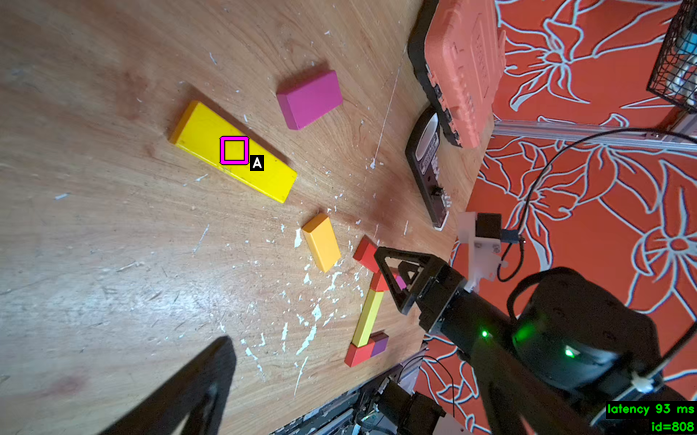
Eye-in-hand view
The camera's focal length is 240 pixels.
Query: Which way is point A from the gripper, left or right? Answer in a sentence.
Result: I'd say left.
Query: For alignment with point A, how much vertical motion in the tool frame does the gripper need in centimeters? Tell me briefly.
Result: About 4.5 centimeters up.
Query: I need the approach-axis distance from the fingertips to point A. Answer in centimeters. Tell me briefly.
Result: 11.1 centimeters in the pointing direction.
